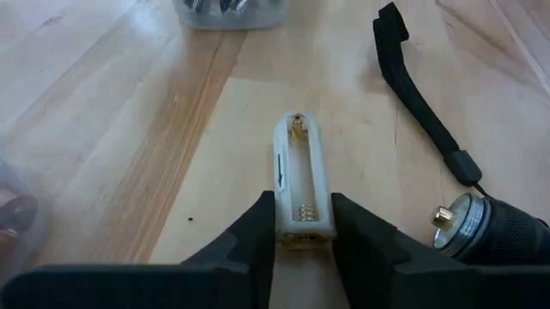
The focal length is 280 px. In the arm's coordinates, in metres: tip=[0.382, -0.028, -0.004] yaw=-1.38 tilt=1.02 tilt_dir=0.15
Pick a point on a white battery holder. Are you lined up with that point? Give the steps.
White battery holder: at (302, 178)
Spot straight below the gripper: (303, 206)
Error right in the image ≈ -0.002 m
Error up in the image ≈ 0.006 m
Image right, in the arm's axes = (cos(yaw), sin(yaw)) = (cos(-1.38), sin(-1.38)) = (0.190, -0.982)
Image up, in the arm's axes = (-sin(yaw), cos(yaw)) = (0.982, 0.190)
Move = error right · image right + error up · image up = -0.002 · (0.190, -0.982) + 0.006 · (0.982, 0.190) = (0.006, 0.003) m
Goal = tip + move = (0.382, -0.028) + (0.006, 0.003) = (0.388, -0.025) m
Length of the move = √(0.006² + 0.003²) = 0.007 m
Lined up (within 0.02 m)? 0.007 < 0.02, so yes
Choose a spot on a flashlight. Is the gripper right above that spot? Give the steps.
Flashlight: at (494, 230)
Spot straight below the gripper: (303, 206)
Error right in the image ≈ 0.060 m
Error up in the image ≈ -0.016 m
Image right, in the arm's axes = (cos(yaw), sin(yaw)) = (cos(-1.38), sin(-1.38)) = (0.190, -0.982)
Image up, in the arm's axes = (-sin(yaw), cos(yaw)) = (0.982, 0.190)
Move = error right · image right + error up · image up = 0.060 · (0.190, -0.982) + (-0.016) · (0.982, 0.190) = (-0.004, -0.062) m
Goal = tip + move = (0.382, -0.028) + (-0.004, -0.062) = (0.378, -0.090) m
Length of the move = √((-0.004)² + (-0.062)²) = 0.062 m
Lined up (within 0.02 m)? 0.062 ≥ 0.02, so no
